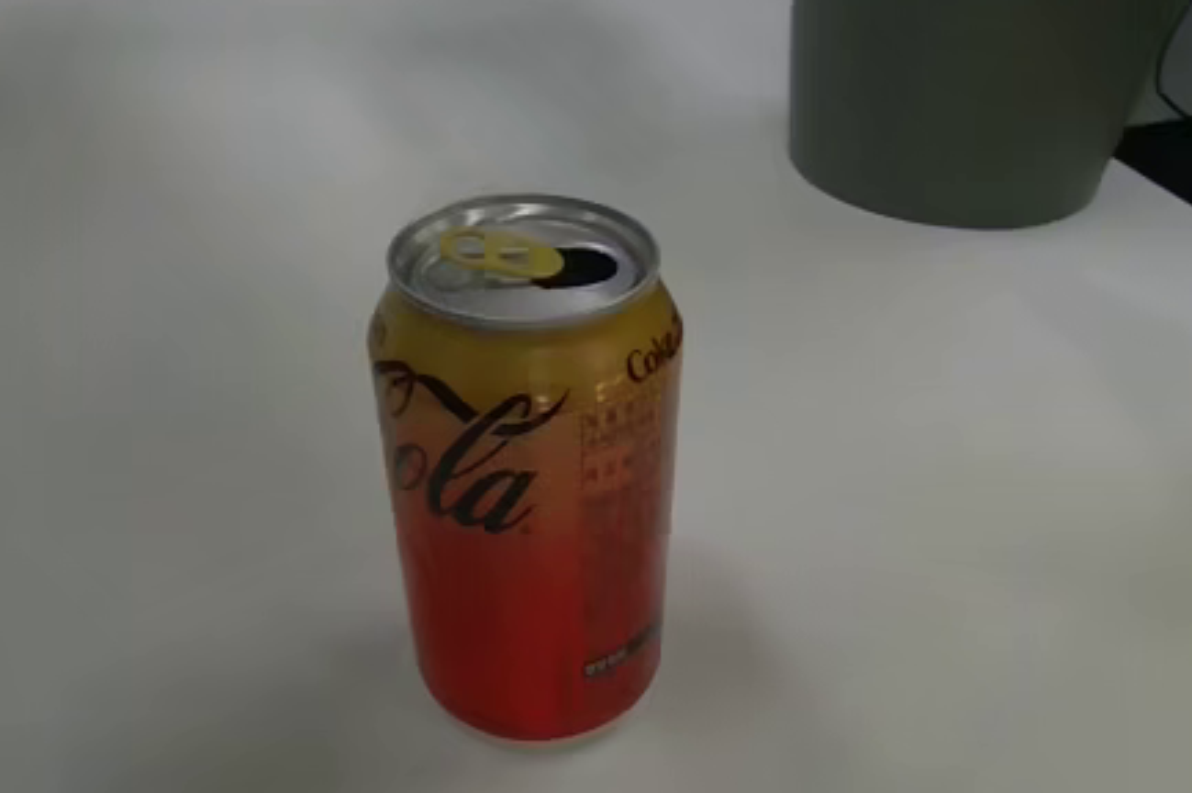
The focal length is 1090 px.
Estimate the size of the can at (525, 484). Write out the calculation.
Actual size ≈ 12.5 cm
Edge pixels: (525, 196), (525, 739)
Size in the image = 739 − 196 = 543 px
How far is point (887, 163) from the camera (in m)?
0.494
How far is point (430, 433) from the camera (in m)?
0.210
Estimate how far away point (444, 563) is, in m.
0.231
